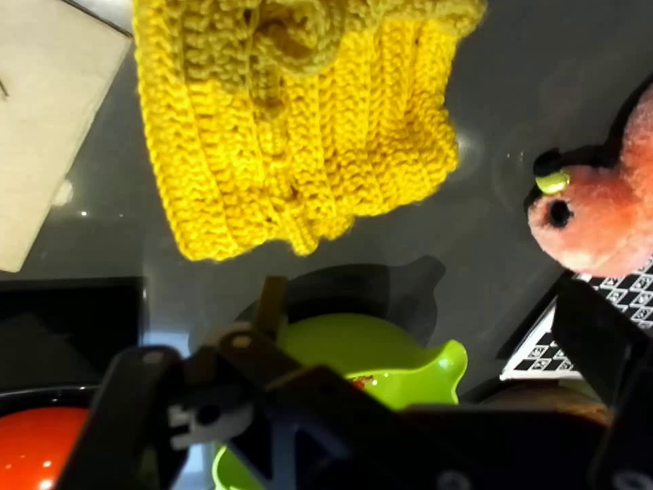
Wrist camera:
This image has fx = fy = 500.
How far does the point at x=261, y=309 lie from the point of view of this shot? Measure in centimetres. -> 13.3 centimetres
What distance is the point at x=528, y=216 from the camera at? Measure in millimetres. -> 372 millimetres
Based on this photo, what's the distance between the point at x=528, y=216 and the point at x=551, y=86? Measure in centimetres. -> 10.1 centimetres
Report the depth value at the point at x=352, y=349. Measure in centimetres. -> 32.2 centimetres
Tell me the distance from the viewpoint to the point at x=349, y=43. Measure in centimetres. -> 22.4 centimetres
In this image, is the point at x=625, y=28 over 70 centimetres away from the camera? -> nope
